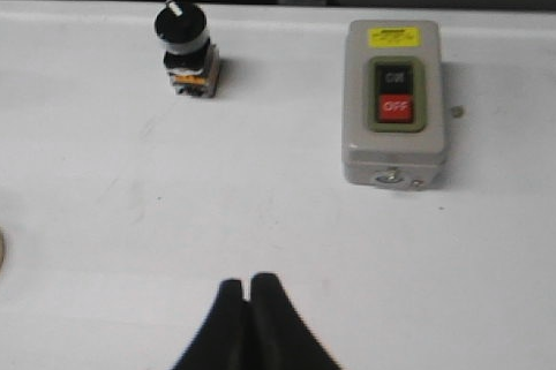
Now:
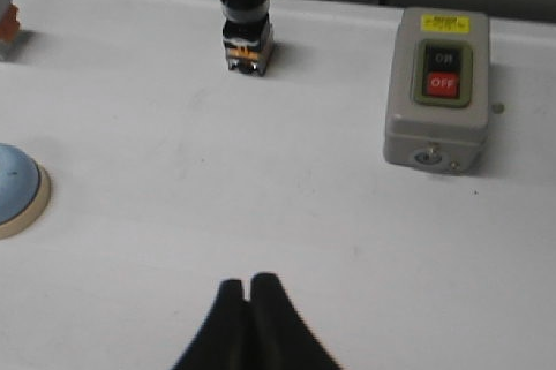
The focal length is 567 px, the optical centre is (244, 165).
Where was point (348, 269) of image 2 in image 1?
[318, 304]
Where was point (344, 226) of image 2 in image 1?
[309, 258]
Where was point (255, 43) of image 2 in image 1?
[200, 71]
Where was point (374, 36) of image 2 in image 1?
[324, 43]
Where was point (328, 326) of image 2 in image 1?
hidden
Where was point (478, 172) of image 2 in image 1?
[441, 185]
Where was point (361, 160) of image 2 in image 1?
[321, 184]
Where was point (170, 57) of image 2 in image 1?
[114, 85]
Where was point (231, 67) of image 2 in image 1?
[178, 91]
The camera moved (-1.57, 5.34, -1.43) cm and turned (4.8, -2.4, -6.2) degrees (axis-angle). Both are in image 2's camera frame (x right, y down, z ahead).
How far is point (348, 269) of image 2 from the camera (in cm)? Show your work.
Same point in image 1: (318, 304)
Lens distortion: small
Without the rotation = (318, 304) rotated by (-4.8, 2.4, 6.2) degrees = (326, 365)
Disparity in y = 365 − 269 = 96 px
Pixels from centre = 365 − 165 = 200 px
Depth = (focal length × move down − pixels from centre × move ahead) / disparity = (567 × 5.34 − 200 × (-1.43)) / 96 = (3027.78 − (-286)) / 96 = 3313.78 / 96 = 34.5 cm
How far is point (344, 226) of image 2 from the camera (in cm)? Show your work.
Same point in image 1: (309, 258)
Lens distortion: small
Without the rotation = (309, 258) rotated by (-4.8, 2.4, 6.2) degrees = (321, 316)
Disparity in y = 316 − 226 = 90 px
Pixels from centre = 316 − 165 = 151 px
Depth = (focal length × move down − pixels from centre × move ahead) / disparity = (567 × 5.34 − 151 × (-1.43)) / 90 = (3027.78 − (-215.93)) / 90 = 3243.71 / 90 = 36.0 cm
